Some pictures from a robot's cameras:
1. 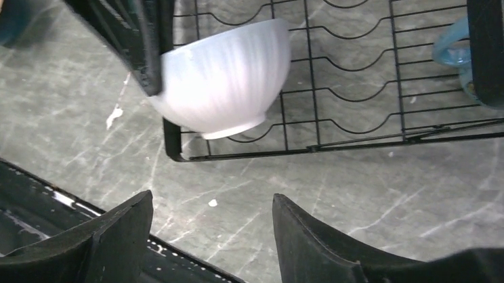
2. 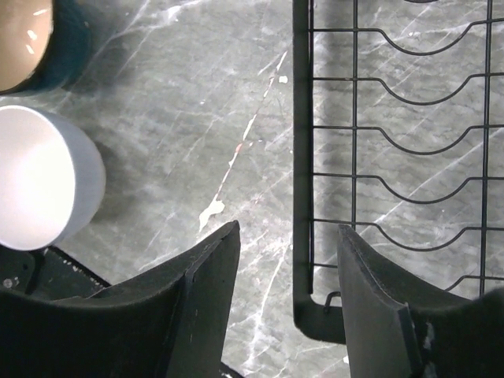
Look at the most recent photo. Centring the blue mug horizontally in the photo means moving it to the right.
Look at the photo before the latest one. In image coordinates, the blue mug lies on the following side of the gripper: right.
